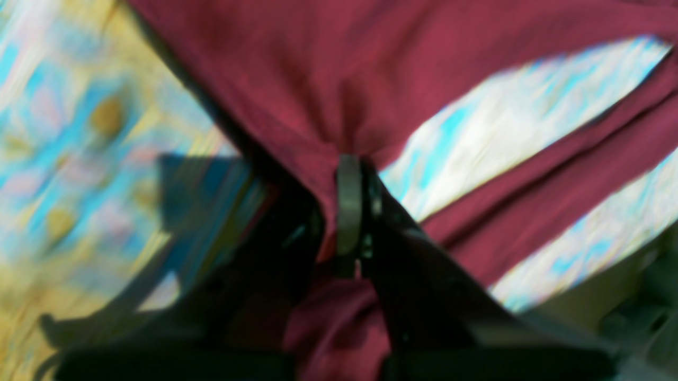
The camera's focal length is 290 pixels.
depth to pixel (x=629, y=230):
223 millimeters.
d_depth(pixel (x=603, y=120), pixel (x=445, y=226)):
30 millimeters.
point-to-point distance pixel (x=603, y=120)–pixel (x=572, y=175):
49 millimeters.
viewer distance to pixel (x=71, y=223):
102 millimeters.
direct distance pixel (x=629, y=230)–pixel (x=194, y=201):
305 millimeters.
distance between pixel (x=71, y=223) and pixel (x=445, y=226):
164 millimeters.
